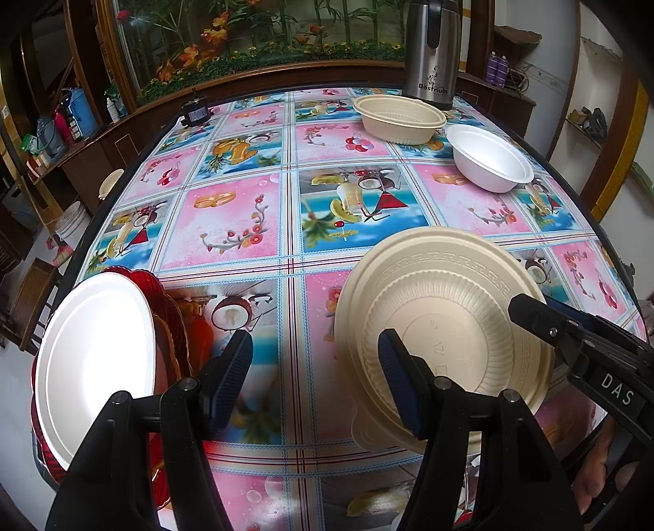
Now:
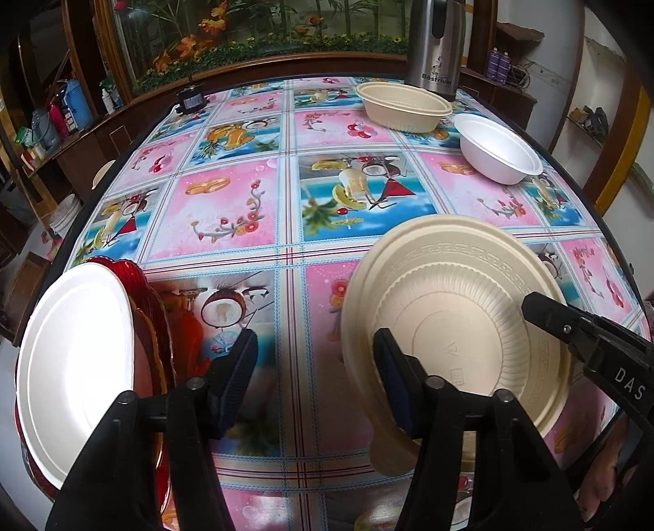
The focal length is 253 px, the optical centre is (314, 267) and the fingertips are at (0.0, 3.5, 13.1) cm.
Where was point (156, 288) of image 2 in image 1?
[171, 295]
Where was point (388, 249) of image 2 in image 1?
[378, 259]
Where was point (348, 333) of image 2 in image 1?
[340, 335]
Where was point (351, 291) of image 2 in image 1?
[343, 297]
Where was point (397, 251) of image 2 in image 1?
[387, 261]
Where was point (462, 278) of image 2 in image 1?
[451, 284]
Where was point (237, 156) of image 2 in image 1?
[241, 171]
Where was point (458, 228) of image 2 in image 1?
[445, 239]
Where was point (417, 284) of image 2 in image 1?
[407, 289]
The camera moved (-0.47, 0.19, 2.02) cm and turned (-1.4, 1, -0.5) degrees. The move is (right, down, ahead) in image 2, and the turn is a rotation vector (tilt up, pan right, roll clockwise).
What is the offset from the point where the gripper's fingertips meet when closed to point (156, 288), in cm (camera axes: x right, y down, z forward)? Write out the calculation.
Same point in image 1: (171, 295)
Lens distortion: too large to triangulate
Depth by eye ≈ 17.6 cm
Right of the camera ≈ -12.9 cm
Down from the camera ≈ 1.7 cm
From the fingertips = (right, down, depth) − fingertips = (-12.9, 1.7, 17.6) − (0.0, 3.5, 13.1) = (-12.9, -1.8, 4.5) cm
Between the fingers? no
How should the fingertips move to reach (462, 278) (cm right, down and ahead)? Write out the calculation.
Same point in image 1: (451, 284)
Lens distortion: too large to triangulate
Depth by eye ≈ 15.2 cm
Right of the camera ≈ 10.2 cm
Down from the camera ≈ 0.7 cm
From the fingertips = (right, down, depth) − fingertips = (10.2, 0.7, 15.2) − (0.0, 3.5, 13.1) = (10.2, -2.8, 2.1) cm
Between the fingers? no
